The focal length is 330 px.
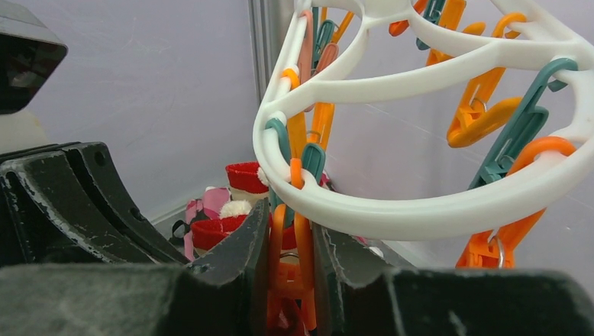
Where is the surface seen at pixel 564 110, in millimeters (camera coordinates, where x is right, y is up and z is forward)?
(287, 62, 351)

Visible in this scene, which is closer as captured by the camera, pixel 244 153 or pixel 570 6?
pixel 570 6

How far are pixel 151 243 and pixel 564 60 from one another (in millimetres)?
178

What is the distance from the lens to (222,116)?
75.0 cm

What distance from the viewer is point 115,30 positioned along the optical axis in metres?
0.538

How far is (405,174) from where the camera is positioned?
1.833 feet

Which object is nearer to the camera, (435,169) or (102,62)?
(435,169)

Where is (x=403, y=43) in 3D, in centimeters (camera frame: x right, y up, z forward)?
(15.3, 17.7, 47.0)

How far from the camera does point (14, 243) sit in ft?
0.400

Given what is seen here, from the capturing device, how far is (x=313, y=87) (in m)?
0.141

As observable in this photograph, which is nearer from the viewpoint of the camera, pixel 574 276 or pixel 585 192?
pixel 585 192

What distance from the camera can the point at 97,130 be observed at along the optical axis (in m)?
0.592

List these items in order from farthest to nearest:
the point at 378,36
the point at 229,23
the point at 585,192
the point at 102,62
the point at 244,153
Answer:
the point at 244,153, the point at 229,23, the point at 102,62, the point at 378,36, the point at 585,192

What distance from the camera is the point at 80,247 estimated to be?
0.127 m

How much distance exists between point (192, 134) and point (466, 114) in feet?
2.128

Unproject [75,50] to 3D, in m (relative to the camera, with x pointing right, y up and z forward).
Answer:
(-0.350, 0.185, 0.516)

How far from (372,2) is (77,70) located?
1.749 feet

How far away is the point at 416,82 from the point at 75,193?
0.476ft

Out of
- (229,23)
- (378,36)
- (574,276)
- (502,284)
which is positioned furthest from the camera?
(229,23)

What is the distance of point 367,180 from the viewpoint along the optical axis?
638mm

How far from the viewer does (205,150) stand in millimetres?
764

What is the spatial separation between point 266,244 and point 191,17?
0.619m

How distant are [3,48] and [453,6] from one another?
8.28 inches
